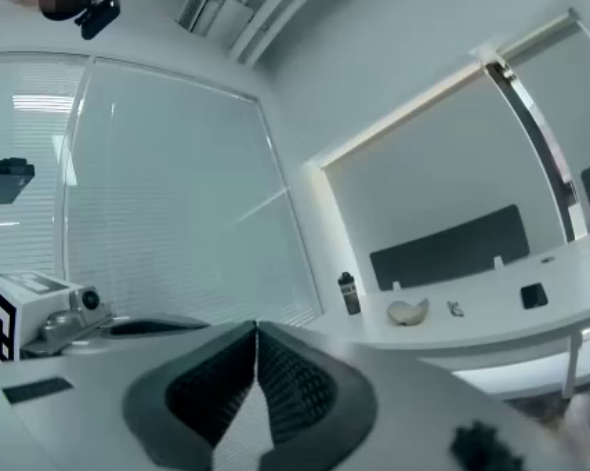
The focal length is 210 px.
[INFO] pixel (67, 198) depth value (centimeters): 50.4
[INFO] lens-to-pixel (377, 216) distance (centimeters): 134.3
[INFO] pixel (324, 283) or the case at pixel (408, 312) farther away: pixel (324, 283)
